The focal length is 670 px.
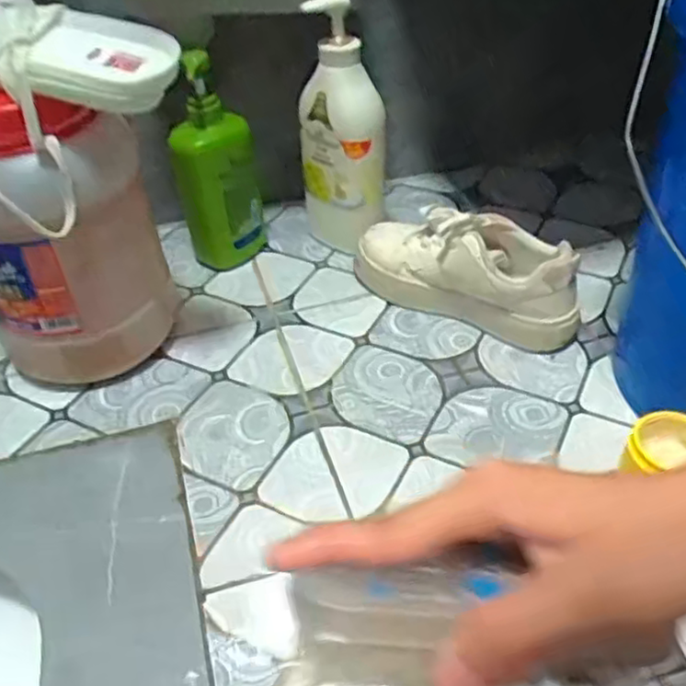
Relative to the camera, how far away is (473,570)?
229 millimetres

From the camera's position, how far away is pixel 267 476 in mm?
574

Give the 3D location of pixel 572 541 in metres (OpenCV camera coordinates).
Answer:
(0.069, 0.059, 0.201)

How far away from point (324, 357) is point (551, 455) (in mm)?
243

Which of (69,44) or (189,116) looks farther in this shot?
(189,116)

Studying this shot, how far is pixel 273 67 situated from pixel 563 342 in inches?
18.11

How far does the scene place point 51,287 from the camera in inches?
22.42

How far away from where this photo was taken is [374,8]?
73.4cm

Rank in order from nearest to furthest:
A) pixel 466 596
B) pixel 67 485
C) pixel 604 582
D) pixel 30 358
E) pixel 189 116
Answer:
1. pixel 604 582
2. pixel 466 596
3. pixel 67 485
4. pixel 30 358
5. pixel 189 116

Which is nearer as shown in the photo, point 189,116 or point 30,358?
point 30,358

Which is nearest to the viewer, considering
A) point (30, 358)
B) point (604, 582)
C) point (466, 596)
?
point (604, 582)

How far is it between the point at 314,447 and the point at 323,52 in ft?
1.335

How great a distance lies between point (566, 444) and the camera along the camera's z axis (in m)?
0.602

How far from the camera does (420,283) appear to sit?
70.6 centimetres

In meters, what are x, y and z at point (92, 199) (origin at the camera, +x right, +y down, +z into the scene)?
(-0.200, -0.115, 0.535)

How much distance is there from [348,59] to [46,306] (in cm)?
39.5

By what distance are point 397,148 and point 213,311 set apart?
407mm

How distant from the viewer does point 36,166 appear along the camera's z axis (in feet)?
1.700

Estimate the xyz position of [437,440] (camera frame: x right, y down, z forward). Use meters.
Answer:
(0.084, 0.086, 0.595)

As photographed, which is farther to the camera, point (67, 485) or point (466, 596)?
point (67, 485)

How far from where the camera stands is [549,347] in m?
0.677

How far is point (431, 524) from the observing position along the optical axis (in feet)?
0.716

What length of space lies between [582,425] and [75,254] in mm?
461
